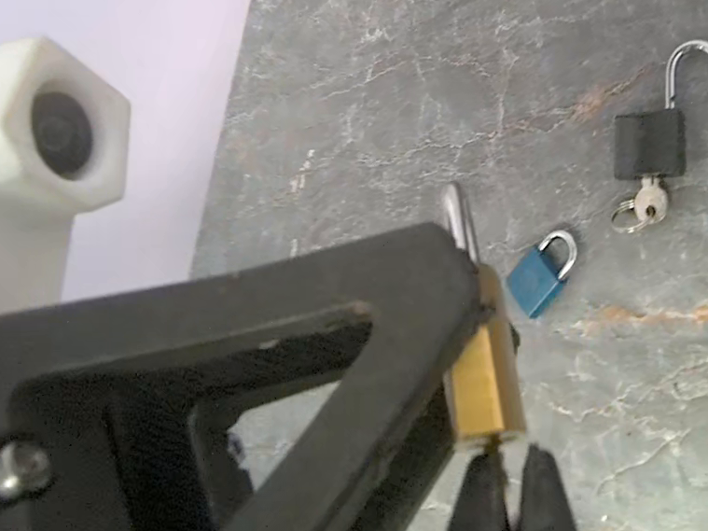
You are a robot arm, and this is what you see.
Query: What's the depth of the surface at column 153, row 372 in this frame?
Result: Around 4.3in
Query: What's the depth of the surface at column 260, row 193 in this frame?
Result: Around 22.0in
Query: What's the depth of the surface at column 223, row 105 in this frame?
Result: Around 26.5in
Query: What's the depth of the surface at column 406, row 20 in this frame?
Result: Around 16.6in
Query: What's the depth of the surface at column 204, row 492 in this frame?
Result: Around 5.2in
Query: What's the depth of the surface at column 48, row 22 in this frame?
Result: Around 23.1in
